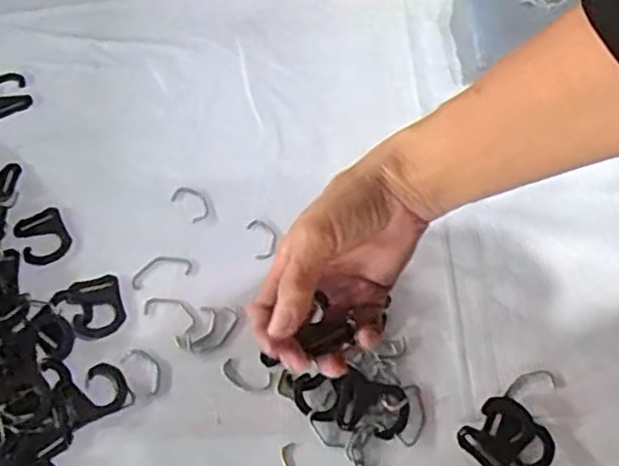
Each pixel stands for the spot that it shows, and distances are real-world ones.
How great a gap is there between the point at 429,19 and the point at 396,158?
0.28m

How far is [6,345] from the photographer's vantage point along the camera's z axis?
1.537 feet

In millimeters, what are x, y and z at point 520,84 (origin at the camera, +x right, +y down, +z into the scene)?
(102, -71, 335)

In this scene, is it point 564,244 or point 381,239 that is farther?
point 564,244

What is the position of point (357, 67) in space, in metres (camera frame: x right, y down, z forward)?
(0.041, -0.138, 0.586)

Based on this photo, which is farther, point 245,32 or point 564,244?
point 245,32

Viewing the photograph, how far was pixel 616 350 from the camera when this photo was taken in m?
0.45

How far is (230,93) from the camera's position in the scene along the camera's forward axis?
576 mm

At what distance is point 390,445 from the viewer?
43.0cm

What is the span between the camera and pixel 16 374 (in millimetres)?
458

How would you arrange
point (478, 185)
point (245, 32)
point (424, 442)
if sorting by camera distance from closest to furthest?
point (478, 185)
point (424, 442)
point (245, 32)

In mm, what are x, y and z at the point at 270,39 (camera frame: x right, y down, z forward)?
(-34, -167, 606)

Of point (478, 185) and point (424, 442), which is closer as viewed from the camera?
point (478, 185)

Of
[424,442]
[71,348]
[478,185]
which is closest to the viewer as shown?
[478,185]

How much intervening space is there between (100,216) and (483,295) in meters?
0.28

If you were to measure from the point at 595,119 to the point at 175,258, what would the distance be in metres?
0.30

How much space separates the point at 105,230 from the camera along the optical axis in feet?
1.70

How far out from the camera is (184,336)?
0.47 metres

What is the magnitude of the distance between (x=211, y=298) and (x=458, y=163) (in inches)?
8.16

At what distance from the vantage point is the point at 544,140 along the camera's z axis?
33.7cm

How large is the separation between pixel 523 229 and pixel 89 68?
14.80 inches

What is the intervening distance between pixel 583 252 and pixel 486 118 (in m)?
0.19

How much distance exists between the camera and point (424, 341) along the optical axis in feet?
1.51
